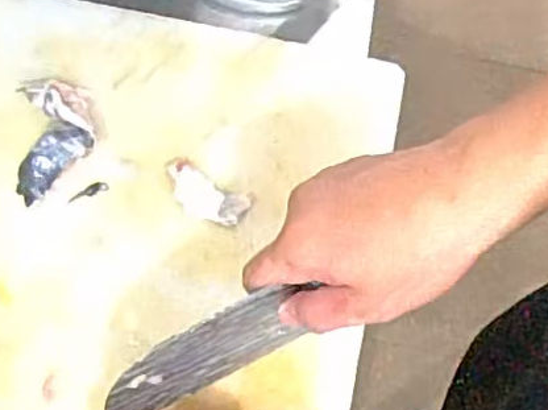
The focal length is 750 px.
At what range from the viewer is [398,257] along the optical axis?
1.163 feet

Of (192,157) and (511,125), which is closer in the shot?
(511,125)

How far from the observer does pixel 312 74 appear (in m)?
0.564

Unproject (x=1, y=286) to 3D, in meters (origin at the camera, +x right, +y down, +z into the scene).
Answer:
(-0.180, 0.054, 0.493)

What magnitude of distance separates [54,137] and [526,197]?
1.061ft

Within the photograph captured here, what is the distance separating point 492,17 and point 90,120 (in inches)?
54.05

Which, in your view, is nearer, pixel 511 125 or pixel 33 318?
pixel 511 125

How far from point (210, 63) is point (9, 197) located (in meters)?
0.171

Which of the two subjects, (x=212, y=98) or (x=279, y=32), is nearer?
(x=212, y=98)

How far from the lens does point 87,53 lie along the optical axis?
0.560 meters

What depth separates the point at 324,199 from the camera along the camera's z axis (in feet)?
1.232

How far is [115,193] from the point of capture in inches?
20.47

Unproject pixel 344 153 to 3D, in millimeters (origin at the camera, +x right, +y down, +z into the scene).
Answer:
(50, -37, 542)

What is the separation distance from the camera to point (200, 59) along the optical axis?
1.812ft

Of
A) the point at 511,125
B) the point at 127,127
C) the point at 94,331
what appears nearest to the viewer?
the point at 511,125

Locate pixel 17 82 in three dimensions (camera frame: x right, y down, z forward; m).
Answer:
(-0.193, -0.092, 0.564)

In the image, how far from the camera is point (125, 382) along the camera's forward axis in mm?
403

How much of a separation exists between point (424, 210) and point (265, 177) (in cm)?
19.0

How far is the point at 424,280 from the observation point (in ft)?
1.173

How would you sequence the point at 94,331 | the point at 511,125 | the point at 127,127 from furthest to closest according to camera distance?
the point at 127,127, the point at 94,331, the point at 511,125

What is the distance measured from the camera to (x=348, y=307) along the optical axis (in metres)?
0.373

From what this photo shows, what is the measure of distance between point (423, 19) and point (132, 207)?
1295 millimetres

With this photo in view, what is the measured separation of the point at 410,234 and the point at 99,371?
22.8 cm
